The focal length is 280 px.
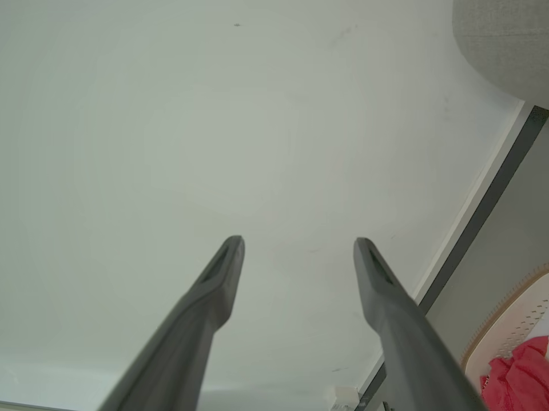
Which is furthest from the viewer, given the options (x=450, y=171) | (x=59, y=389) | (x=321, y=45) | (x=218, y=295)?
(x=59, y=389)

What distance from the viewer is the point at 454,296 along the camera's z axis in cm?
64.5

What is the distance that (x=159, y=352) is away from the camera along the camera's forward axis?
0.065 metres

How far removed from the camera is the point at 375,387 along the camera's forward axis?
2.929 ft

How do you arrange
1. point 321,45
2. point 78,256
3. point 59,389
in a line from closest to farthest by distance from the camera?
point 321,45 < point 78,256 < point 59,389

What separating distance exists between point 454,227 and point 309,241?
0.340 metres

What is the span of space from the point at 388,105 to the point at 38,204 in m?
0.737

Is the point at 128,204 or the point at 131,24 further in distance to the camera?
the point at 128,204

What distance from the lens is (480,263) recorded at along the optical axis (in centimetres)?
58.7

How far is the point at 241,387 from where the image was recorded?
0.937 m

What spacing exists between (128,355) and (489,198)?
1.064m

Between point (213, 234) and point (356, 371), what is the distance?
2.274 feet

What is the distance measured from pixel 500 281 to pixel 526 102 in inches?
13.92

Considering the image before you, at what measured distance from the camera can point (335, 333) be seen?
0.793 meters

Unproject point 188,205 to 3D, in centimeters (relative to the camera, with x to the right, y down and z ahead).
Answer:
(-18.2, 0.2, 61.5)

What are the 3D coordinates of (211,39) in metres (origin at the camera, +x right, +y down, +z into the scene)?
(-0.099, -0.264, 0.472)

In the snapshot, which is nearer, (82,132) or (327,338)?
(82,132)

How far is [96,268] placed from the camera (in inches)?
27.69

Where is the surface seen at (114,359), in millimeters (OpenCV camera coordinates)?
(-504, 486, 877)

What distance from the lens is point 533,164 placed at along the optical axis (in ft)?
1.636

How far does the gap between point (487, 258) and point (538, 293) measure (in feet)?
0.823

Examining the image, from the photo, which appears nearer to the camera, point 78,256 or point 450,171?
point 450,171

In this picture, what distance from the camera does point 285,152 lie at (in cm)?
55.0
